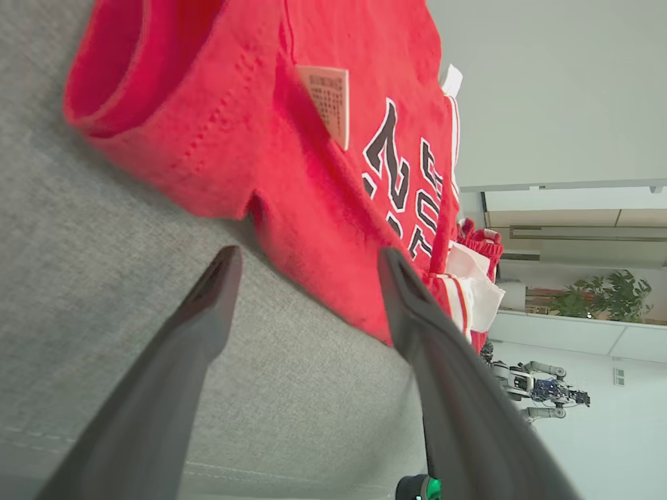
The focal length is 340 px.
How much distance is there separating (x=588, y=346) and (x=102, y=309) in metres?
3.741

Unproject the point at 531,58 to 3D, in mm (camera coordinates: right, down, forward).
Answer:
(371, -360, 649)

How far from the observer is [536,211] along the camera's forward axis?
11.088 feet

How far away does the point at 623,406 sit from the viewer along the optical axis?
2.729 metres

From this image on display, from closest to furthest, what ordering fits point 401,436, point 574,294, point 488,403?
point 488,403, point 401,436, point 574,294

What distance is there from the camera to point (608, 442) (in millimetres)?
2621

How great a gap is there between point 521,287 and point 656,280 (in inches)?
46.81

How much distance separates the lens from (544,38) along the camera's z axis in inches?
24.23

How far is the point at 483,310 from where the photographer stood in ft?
0.964

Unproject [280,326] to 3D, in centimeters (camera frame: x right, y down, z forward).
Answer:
(-2.6, 3.7, 16.3)

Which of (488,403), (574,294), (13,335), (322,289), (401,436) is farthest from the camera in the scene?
(574,294)

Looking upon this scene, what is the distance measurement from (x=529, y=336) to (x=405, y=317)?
3.718 metres

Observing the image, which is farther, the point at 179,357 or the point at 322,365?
the point at 322,365

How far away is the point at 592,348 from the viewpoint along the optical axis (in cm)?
302.2

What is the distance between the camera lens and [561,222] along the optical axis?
338.1cm

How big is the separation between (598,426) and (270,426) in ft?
11.397

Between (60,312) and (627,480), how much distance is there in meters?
3.560

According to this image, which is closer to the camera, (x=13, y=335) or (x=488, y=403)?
(x=488, y=403)

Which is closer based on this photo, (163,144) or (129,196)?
(163,144)

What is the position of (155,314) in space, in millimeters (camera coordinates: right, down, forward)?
(-61, 22, 111)

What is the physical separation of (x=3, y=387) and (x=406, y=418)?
0.358 m

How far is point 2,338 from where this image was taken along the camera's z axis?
81mm

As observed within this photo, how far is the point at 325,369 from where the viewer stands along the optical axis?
20.7 cm
